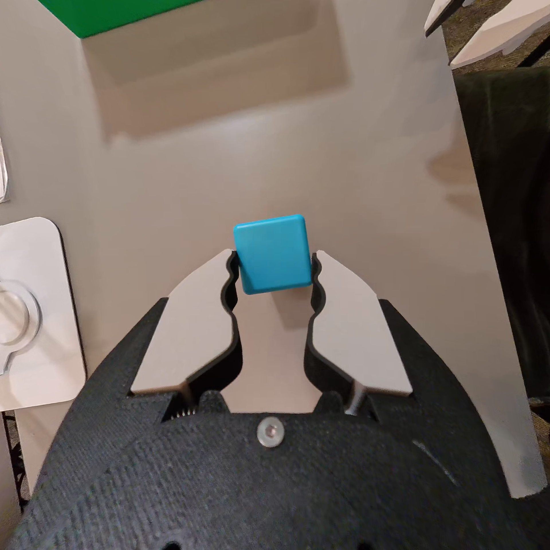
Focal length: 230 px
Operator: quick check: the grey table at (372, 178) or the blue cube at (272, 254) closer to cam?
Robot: the blue cube
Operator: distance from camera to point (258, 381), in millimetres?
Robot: approx. 257 millimetres
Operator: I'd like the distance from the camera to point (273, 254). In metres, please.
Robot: approx. 0.132 metres
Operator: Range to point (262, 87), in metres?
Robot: approx. 0.254 metres
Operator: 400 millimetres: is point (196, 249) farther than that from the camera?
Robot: nope
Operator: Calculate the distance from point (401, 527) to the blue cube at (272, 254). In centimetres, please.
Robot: approx. 11.0 centimetres
